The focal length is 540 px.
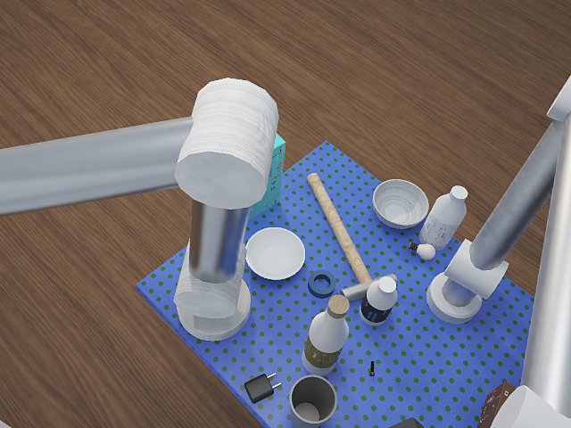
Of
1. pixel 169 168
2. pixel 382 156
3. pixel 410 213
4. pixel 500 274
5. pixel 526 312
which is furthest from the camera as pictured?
pixel 382 156

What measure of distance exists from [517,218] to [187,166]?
1.706ft

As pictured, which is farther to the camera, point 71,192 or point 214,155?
point 71,192

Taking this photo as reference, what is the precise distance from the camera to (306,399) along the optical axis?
2.943 feet

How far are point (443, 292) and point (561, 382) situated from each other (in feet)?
1.592

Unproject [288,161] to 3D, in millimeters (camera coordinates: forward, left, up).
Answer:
(2205, -13, 214)

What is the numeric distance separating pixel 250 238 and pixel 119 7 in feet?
6.898

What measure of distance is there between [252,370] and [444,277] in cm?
40.2

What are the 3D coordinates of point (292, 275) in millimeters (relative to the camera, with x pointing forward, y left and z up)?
(1008, -13, -114)

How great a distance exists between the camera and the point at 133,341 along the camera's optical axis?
1.739m

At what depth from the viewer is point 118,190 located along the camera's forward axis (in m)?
0.601

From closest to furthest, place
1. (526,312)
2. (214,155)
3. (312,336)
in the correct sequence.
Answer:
(214,155) < (312,336) < (526,312)

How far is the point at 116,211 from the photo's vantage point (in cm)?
201.0

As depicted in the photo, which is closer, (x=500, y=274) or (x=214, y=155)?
(x=214, y=155)

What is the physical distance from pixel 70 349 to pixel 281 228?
3.331 ft

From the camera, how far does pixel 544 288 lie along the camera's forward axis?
578 millimetres

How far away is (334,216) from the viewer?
43.26 inches

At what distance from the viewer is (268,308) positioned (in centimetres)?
100.2

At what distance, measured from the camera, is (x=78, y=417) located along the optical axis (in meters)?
1.597

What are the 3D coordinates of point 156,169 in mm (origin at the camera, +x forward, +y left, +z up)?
(587, 140, 48)

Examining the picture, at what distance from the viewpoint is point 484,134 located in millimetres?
2374

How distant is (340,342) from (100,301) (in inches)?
47.76
